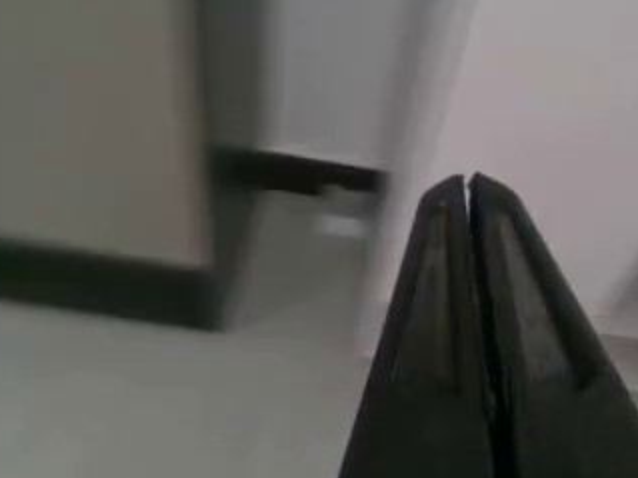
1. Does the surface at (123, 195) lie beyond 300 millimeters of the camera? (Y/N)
Y
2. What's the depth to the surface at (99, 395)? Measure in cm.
Estimated at 80.8 centimeters.
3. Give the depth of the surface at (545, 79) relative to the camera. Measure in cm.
The depth is 48.2 centimeters.
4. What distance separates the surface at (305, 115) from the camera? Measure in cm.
It's about 90.8 centimeters away.
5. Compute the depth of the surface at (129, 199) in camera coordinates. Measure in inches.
26.2 inches or so.
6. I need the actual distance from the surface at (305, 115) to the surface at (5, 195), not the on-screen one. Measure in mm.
Approximately 384 millimeters.
